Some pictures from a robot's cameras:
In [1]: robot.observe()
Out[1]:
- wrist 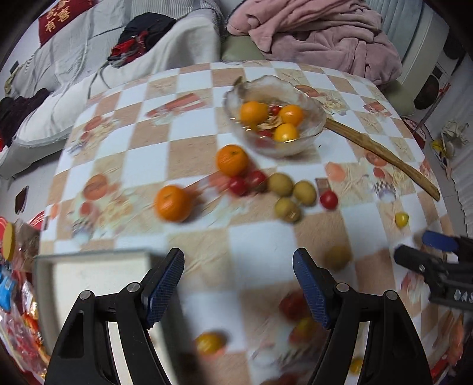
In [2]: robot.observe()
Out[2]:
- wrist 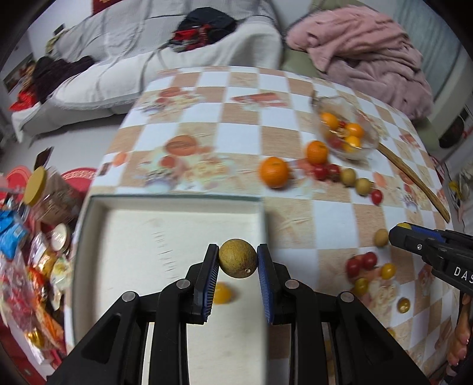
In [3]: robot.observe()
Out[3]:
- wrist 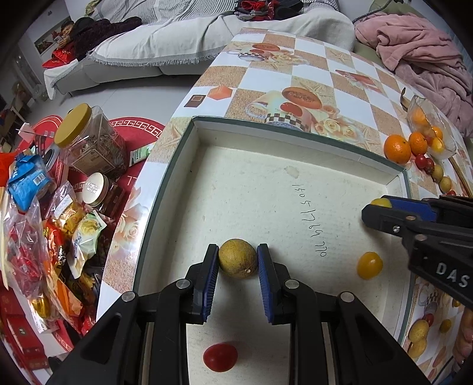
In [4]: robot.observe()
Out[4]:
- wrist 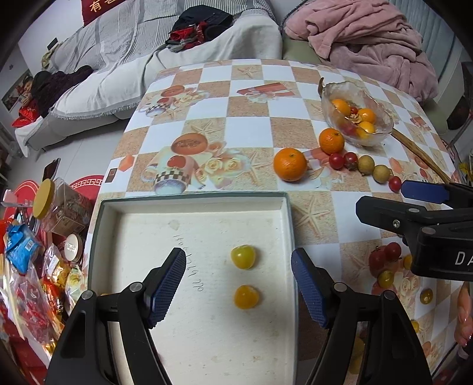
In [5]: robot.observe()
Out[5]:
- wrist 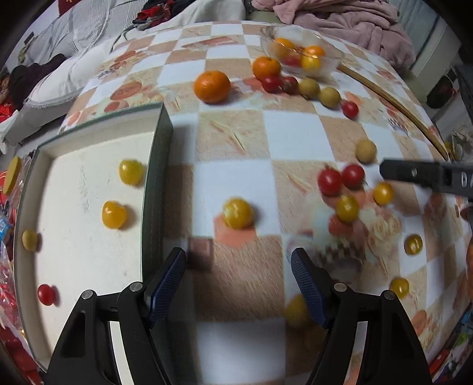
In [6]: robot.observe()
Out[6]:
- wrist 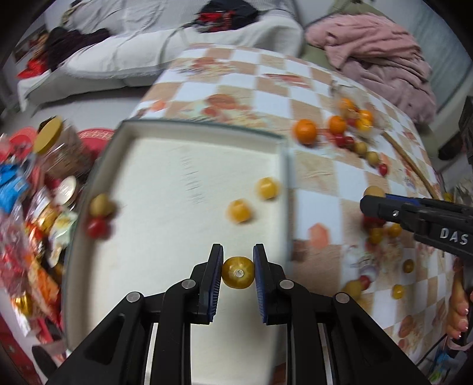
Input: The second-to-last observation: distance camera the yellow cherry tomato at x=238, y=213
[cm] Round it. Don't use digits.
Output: Twelve centimetres.
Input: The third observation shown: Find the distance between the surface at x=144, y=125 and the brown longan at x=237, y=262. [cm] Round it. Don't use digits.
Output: Fifty centimetres.
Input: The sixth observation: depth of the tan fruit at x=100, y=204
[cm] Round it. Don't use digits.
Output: Fifteen centimetres.
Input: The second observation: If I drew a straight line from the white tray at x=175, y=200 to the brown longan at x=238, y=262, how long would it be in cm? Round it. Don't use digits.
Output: Eleven centimetres.
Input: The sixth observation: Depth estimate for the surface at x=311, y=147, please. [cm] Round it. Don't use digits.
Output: Twenty-five centimetres.
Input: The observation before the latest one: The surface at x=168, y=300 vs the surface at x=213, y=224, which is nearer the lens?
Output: The surface at x=168, y=300.
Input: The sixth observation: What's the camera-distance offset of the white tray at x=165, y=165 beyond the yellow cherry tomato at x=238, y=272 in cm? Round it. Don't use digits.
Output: Ten centimetres.
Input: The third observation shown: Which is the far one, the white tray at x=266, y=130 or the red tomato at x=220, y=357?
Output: The white tray.
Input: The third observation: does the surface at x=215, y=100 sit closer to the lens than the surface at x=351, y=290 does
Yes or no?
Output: No.
